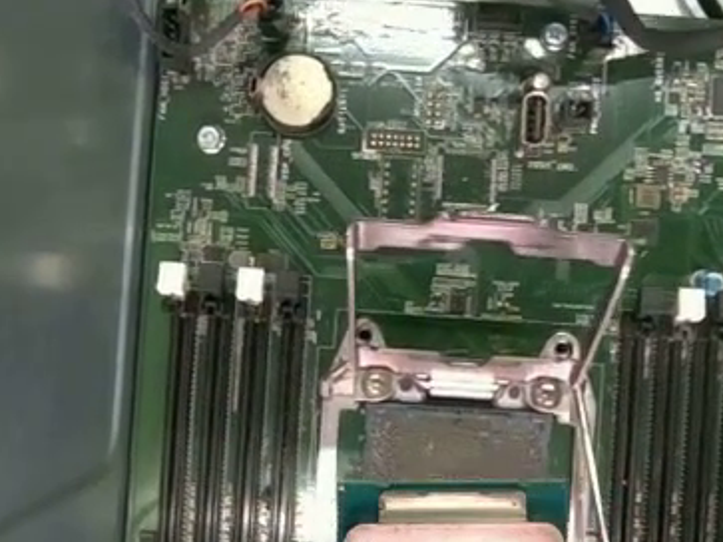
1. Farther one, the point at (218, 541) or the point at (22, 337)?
The point at (218, 541).
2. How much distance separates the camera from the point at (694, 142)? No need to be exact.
9 in.
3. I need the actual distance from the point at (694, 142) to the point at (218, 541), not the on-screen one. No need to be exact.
7 in.
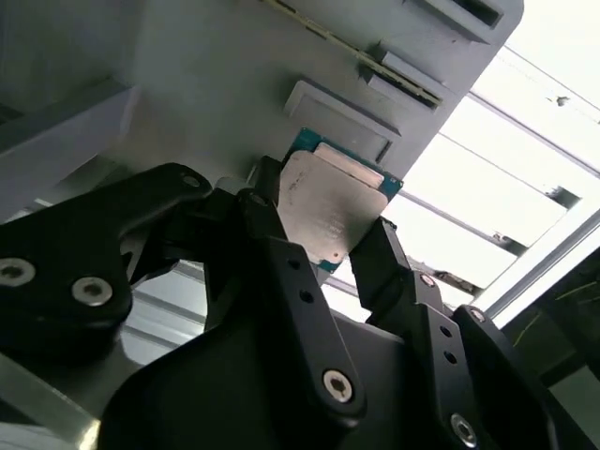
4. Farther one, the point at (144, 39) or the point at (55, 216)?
The point at (144, 39).
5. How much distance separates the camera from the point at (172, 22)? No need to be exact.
6 in.
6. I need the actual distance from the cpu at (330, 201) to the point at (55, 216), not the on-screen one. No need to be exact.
4 in.
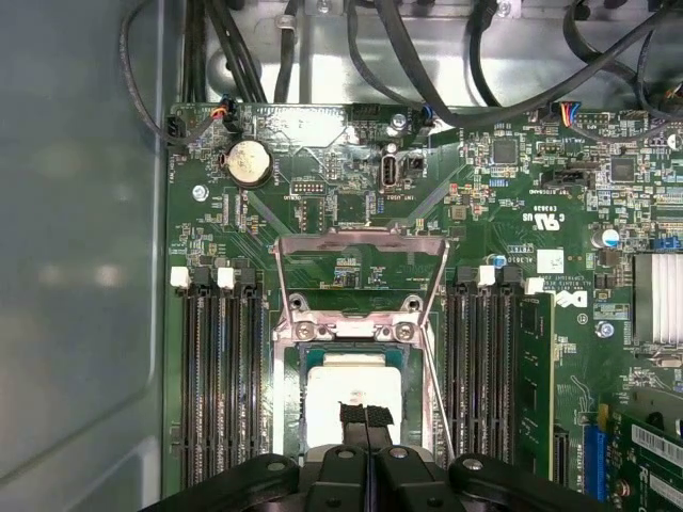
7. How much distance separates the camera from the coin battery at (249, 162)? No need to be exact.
8 in.
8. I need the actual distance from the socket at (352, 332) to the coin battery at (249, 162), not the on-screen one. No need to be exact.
4 in.
